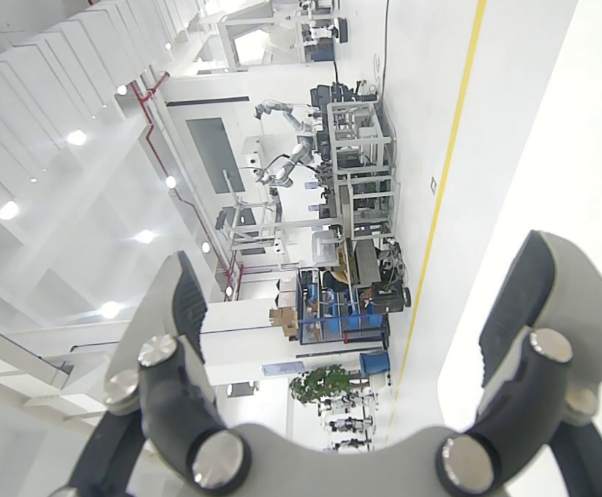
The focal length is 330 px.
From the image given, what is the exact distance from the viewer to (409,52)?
9.497 ft

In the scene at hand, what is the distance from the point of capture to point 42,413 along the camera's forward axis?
543.5 cm

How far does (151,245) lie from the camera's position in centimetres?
685.8

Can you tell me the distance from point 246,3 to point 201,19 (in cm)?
112.5

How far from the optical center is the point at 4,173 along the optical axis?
3.73 meters

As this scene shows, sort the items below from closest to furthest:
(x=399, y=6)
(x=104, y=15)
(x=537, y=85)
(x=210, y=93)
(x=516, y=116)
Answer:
(x=537, y=85) → (x=516, y=116) → (x=399, y=6) → (x=104, y=15) → (x=210, y=93)

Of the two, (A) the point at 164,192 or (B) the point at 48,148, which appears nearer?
(B) the point at 48,148

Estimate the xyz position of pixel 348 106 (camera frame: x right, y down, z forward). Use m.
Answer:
(0.659, -1.911, 4.209)

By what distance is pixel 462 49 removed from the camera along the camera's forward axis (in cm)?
184.1

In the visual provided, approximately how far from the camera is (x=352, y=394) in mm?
6400

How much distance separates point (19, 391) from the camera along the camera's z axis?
5132 millimetres

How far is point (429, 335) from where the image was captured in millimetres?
3184

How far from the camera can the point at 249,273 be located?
7.74 meters

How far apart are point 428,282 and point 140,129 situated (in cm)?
544.6

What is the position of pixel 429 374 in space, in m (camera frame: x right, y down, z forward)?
(1.374, 1.326, 3.352)

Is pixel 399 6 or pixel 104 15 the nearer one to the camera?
pixel 399 6

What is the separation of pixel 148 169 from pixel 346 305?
458.6 cm

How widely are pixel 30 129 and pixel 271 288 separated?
4.79m

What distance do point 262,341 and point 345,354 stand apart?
1506mm

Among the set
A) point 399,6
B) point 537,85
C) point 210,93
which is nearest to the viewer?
point 537,85

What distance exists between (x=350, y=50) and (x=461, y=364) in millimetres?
6356

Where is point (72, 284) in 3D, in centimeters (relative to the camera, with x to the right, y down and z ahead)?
(-337.9, 51.3, 552.3)

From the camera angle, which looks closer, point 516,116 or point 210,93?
point 516,116
